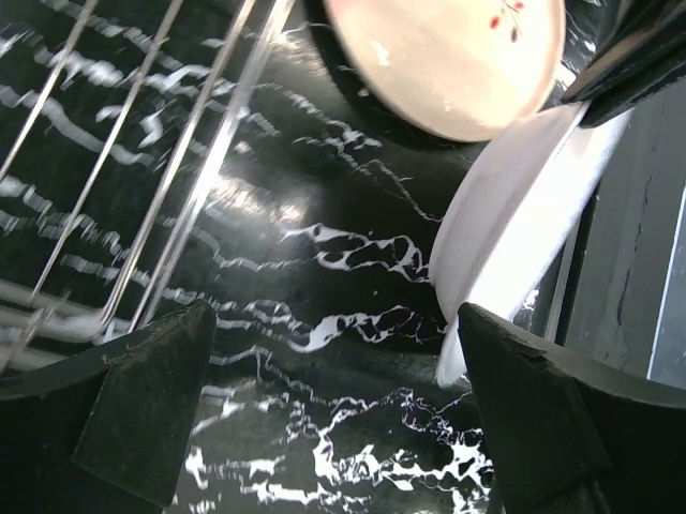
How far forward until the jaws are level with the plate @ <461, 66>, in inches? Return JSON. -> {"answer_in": 8.5}
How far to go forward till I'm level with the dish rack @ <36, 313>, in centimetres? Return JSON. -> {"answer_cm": 2.8}
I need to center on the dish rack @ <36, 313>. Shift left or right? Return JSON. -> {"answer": "left"}
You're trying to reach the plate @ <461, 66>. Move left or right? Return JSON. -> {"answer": "right"}
